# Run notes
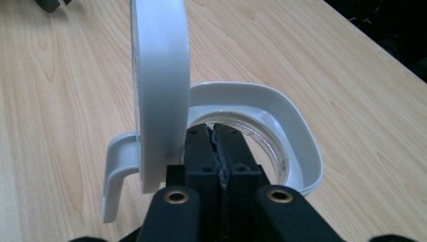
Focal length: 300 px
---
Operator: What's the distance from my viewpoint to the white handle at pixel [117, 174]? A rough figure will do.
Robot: Approx. 15 centimeters
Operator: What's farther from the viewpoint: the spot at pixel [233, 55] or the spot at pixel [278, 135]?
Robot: The spot at pixel [233, 55]
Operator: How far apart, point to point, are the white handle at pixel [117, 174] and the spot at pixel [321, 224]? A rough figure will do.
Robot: Approx. 11 centimeters
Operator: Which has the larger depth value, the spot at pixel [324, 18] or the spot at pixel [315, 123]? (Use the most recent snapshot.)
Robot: The spot at pixel [324, 18]
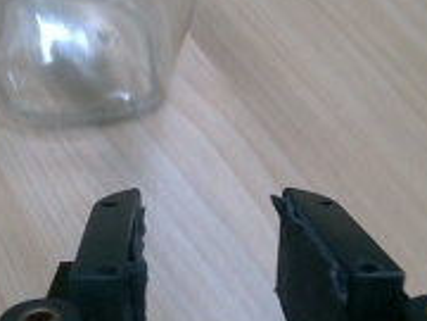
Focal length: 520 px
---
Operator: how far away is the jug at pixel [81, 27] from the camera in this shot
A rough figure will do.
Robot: Approx. 22 centimeters
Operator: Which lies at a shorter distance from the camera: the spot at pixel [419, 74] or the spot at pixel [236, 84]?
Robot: The spot at pixel [236, 84]
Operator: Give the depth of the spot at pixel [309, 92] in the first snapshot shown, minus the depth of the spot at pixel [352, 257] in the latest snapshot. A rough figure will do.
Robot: 29 centimeters
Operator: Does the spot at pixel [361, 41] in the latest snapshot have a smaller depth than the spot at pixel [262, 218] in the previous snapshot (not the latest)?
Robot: No
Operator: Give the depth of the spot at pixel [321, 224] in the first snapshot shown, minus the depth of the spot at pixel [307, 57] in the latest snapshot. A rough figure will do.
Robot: -19 centimeters
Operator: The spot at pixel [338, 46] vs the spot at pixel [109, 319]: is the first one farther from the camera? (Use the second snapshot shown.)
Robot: Yes
